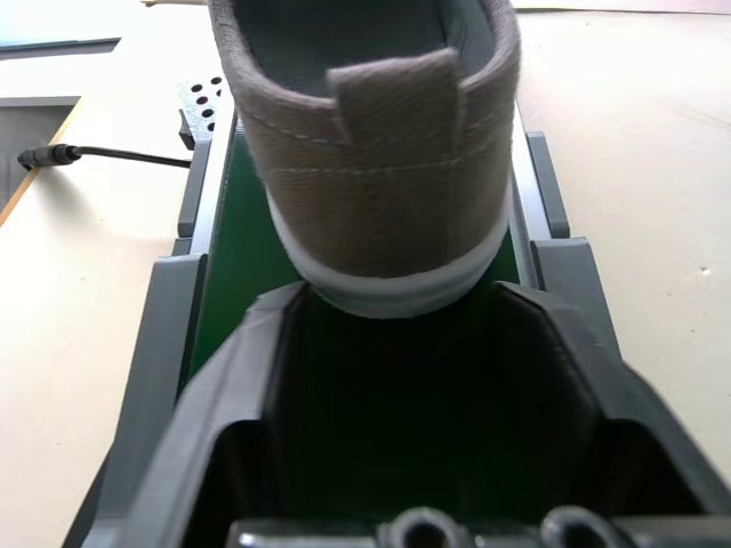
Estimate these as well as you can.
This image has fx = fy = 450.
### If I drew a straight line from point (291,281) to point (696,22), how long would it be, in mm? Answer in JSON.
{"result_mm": 272}

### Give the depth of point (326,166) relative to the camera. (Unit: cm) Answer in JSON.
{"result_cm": 6.5}

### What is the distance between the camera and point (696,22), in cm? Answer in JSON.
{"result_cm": 23.7}

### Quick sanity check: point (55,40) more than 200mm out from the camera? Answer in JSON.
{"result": true}

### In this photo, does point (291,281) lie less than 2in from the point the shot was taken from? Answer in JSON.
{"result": false}

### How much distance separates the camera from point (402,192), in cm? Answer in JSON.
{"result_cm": 6.8}

